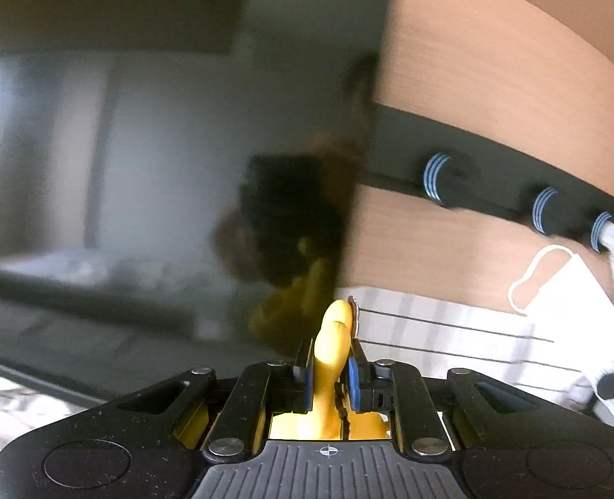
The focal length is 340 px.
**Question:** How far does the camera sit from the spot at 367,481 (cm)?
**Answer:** 5 cm

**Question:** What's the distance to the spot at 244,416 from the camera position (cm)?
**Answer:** 7 cm

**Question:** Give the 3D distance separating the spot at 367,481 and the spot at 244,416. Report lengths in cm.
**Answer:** 3 cm

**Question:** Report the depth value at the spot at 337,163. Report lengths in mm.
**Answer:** 225 mm

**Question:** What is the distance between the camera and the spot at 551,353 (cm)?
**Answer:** 42 cm

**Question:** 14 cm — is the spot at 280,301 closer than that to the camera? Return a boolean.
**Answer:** False

